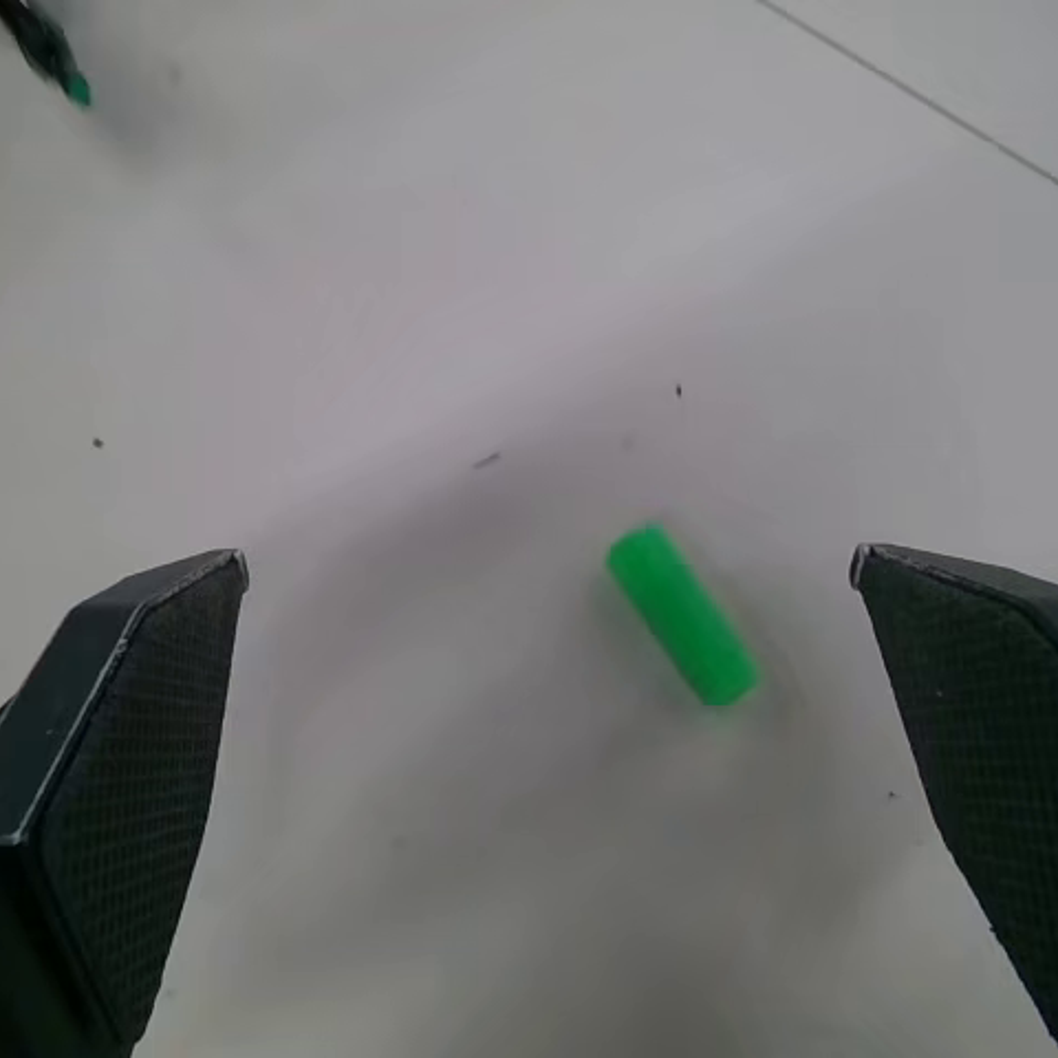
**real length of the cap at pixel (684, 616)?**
3.5 centimeters.

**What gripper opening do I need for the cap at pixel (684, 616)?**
1.2 centimeters.

